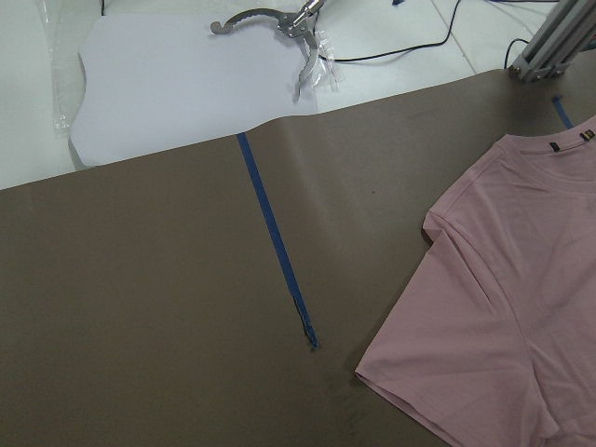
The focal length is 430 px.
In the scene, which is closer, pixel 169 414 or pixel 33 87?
pixel 169 414

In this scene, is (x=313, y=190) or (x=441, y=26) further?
(x=441, y=26)

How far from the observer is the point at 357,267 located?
1.475 feet

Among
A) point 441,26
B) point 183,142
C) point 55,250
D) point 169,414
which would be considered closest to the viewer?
point 169,414

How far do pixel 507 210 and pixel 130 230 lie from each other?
411 millimetres

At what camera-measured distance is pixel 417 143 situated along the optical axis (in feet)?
1.681

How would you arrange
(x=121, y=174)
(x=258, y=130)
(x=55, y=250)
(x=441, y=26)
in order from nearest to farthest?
1. (x=55, y=250)
2. (x=121, y=174)
3. (x=258, y=130)
4. (x=441, y=26)

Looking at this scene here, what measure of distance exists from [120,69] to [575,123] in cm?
62.4

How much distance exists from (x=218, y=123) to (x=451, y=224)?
0.345 meters

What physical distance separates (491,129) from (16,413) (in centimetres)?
57.7

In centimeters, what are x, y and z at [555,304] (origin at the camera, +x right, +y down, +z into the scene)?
(26.8, 8.2, 45.1)

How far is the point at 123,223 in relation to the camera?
44.5 centimetres

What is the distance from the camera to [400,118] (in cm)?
52.4

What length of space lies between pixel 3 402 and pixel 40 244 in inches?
5.76

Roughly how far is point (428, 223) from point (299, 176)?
15.1 centimetres

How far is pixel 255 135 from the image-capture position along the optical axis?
497 mm

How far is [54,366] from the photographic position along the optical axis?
0.389 metres

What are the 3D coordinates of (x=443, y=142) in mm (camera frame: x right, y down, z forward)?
(173, -100, 517)

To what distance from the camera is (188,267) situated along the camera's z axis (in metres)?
0.434

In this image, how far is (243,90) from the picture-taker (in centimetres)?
64.0

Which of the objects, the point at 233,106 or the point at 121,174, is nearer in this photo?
the point at 121,174

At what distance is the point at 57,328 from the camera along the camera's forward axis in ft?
1.316

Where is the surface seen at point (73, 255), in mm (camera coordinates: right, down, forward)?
(-223, 29, 428)
